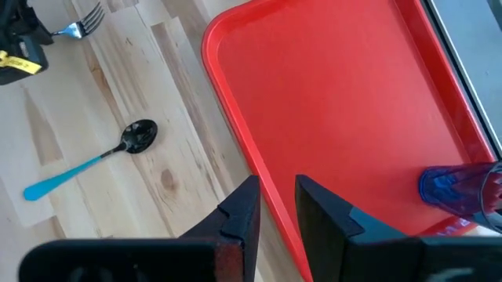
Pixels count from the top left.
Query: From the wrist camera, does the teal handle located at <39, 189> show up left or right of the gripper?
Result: My answer: left.
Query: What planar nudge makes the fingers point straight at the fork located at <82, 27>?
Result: Approximately 0.264 m to the left and 0.083 m up.
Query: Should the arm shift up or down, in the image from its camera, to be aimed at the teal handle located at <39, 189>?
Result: Move down in the image.
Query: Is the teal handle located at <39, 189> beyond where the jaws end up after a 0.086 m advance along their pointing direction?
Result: yes
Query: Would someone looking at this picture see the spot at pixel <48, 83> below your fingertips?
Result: No.
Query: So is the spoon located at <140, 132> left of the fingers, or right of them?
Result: My answer: left.
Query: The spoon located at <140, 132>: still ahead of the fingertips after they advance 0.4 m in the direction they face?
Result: no
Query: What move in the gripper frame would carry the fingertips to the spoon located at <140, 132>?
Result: The TCP reaches the spoon located at <140, 132> after a tool-frame translation of 0.170 m to the left, 0.055 m down and 0.235 m forward.
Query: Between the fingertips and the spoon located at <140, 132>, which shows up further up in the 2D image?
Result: In the 2D image, the spoon located at <140, 132> appears further up.
